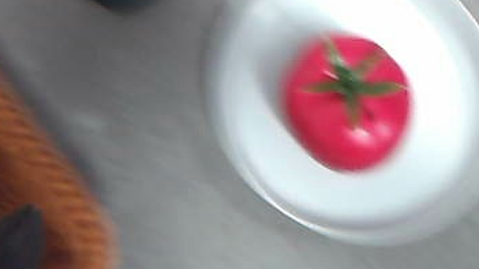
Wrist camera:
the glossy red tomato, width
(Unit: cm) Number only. 7.8
